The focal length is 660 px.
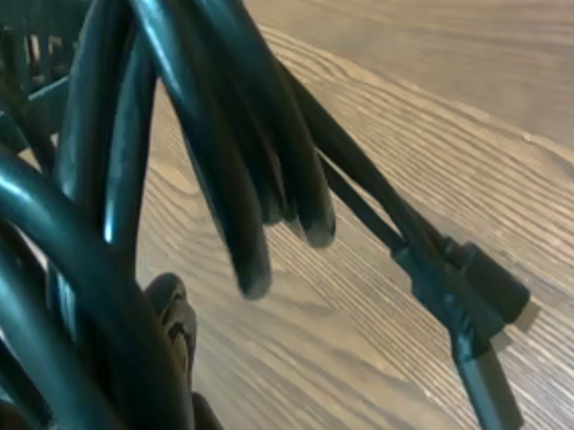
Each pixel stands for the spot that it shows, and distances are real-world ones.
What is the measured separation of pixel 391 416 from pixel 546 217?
0.144 metres

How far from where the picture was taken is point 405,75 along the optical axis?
0.515 metres

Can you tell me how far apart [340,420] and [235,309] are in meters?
0.119

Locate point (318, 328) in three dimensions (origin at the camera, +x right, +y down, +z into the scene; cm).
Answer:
(1.8, 7.4, 44.7)

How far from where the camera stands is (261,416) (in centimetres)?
43.6

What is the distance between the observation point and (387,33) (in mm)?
548

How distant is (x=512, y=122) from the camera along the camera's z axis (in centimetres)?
44.9

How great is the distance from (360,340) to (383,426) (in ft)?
0.180

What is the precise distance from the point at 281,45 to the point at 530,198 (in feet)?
0.937

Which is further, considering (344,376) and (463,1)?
(463,1)

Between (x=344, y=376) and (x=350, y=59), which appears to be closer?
(x=344, y=376)

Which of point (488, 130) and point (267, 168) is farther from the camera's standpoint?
point (488, 130)

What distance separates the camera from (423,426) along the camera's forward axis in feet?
1.260

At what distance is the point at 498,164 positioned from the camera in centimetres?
43.9

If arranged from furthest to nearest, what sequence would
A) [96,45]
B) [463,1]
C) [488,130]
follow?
[463,1], [488,130], [96,45]

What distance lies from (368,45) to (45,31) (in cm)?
45.0

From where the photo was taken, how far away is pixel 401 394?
399 millimetres

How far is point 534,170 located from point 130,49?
377 millimetres

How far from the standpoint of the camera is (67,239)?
68mm

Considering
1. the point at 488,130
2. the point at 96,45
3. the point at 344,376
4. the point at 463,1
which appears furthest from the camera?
the point at 463,1

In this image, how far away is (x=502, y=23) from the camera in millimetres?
492

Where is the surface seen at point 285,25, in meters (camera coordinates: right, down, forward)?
(-0.002, -0.180, 0.624)

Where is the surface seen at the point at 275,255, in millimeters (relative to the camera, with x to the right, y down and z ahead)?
(-10, 29, 494)
